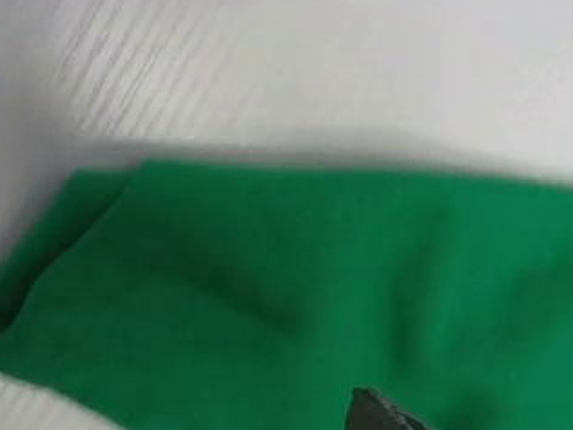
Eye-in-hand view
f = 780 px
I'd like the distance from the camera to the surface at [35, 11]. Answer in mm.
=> Roughly 126 mm.
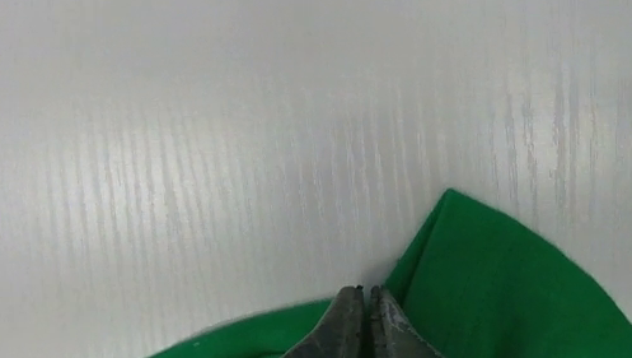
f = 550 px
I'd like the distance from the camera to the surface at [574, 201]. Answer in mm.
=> Roughly 141 mm.
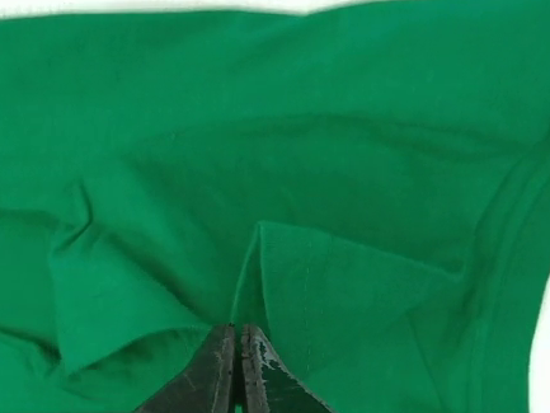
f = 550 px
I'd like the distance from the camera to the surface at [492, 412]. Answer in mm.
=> Roughly 250 mm.
